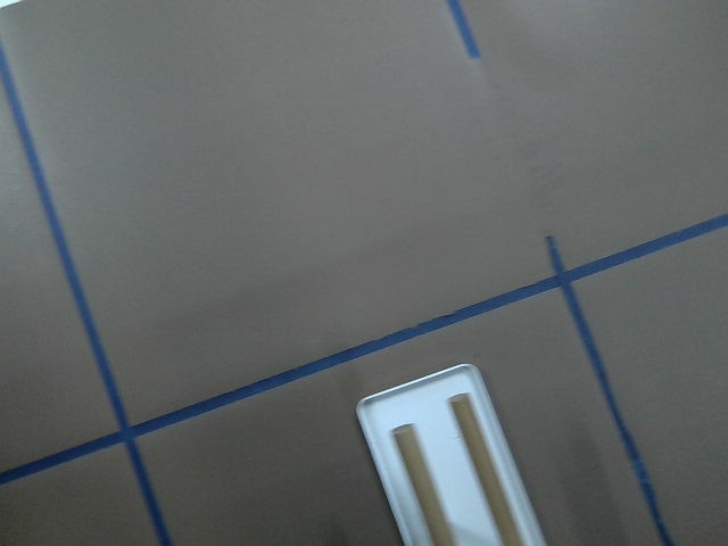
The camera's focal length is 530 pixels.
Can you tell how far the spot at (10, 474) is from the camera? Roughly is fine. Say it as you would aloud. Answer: forty-six centimetres
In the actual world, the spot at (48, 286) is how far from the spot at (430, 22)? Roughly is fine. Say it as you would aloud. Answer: forty-one centimetres
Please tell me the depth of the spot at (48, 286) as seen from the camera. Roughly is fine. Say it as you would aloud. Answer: forty-seven centimetres
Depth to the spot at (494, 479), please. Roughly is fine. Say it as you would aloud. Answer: forty-four centimetres
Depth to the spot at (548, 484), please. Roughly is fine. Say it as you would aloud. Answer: forty-four centimetres
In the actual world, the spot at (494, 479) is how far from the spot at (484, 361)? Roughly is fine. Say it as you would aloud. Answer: ten centimetres
